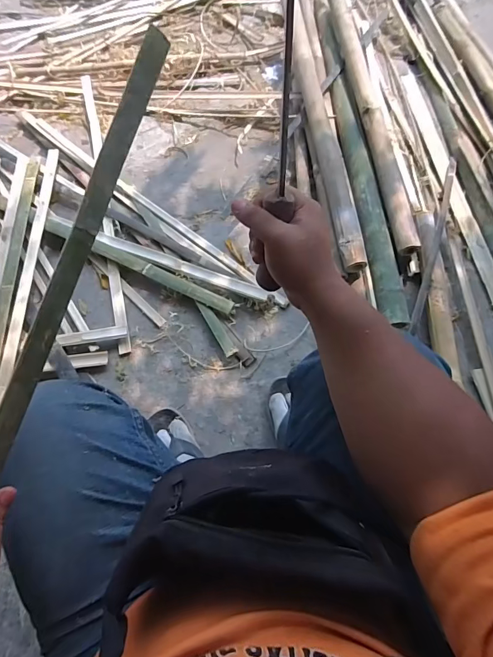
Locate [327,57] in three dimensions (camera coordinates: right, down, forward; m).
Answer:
(0.245, -0.825, 1.172)

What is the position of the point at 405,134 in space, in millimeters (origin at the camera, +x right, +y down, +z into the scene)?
(449, -555, 1116)

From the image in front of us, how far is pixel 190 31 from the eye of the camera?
4.279ft

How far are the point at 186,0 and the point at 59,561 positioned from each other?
171.3 centimetres

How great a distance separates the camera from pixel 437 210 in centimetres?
100.2

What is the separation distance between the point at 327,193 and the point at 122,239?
520 mm

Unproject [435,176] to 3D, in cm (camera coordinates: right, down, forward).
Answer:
(49.9, -40.4, 105.0)

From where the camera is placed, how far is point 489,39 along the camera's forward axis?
1310 mm

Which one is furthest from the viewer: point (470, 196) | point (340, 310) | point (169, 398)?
point (470, 196)

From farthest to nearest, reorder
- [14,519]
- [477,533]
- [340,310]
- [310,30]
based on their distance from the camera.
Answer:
[310,30], [14,519], [340,310], [477,533]

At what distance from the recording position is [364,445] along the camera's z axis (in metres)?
0.37

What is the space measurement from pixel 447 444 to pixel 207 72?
1315 millimetres

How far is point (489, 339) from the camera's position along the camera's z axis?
91.6 cm

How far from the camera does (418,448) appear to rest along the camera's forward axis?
340mm

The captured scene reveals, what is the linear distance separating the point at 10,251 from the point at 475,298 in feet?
3.68

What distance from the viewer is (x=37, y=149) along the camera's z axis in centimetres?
114.9

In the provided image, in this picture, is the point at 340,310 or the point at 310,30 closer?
the point at 340,310

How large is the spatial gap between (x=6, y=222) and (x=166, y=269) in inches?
17.32

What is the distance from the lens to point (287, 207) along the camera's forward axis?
1.197 ft

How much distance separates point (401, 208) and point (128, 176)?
28.37 inches

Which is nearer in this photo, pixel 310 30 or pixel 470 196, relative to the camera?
pixel 470 196

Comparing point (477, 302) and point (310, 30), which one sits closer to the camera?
point (477, 302)

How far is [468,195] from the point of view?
40.48 inches
